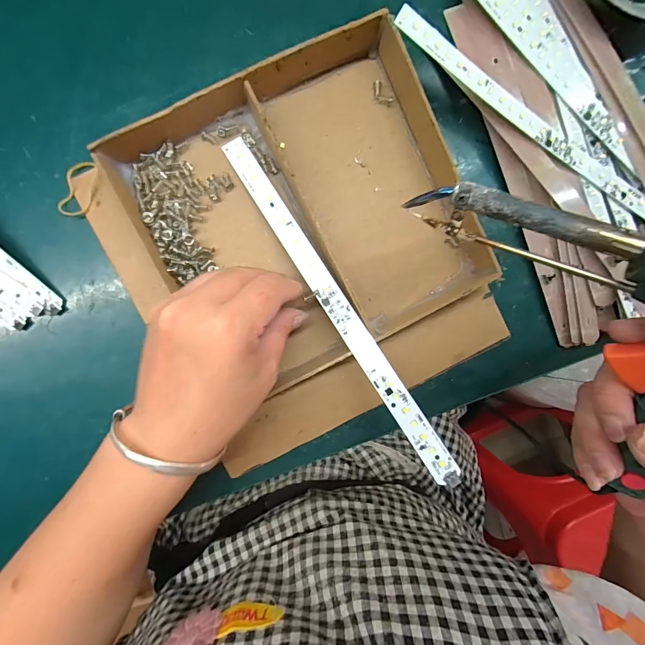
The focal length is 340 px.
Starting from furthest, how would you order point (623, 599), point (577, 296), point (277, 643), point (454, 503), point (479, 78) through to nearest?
point (454, 503) → point (577, 296) → point (479, 78) → point (623, 599) → point (277, 643)

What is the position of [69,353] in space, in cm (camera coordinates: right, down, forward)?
(-19.3, 2.4, 26.3)

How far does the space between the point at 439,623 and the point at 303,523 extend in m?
0.113

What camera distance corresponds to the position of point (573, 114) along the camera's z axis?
0.265 m

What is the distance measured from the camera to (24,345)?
0.258m

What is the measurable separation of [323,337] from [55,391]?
209 millimetres

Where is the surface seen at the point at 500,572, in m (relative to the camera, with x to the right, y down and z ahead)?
(0.110, 0.154, 0.212)

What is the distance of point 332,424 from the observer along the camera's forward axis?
28.0 cm

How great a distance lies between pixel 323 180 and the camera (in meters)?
0.267

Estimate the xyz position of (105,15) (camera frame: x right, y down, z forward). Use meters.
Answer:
(-0.159, -0.225, 0.252)

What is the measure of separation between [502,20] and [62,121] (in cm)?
33.5

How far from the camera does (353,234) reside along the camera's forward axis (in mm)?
267

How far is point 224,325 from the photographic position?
0.539ft

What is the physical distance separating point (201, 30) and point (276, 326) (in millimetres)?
231

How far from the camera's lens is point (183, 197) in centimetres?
25.5

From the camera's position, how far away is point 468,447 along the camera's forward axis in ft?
1.416

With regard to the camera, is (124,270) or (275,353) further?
(124,270)

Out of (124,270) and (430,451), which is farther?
(124,270)

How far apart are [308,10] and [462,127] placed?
14.8cm

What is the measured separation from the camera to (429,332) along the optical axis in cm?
28.1

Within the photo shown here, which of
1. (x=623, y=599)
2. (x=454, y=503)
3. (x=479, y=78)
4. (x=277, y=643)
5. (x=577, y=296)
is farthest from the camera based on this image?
(x=454, y=503)

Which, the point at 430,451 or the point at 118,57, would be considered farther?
the point at 118,57

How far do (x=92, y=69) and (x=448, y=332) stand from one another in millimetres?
335
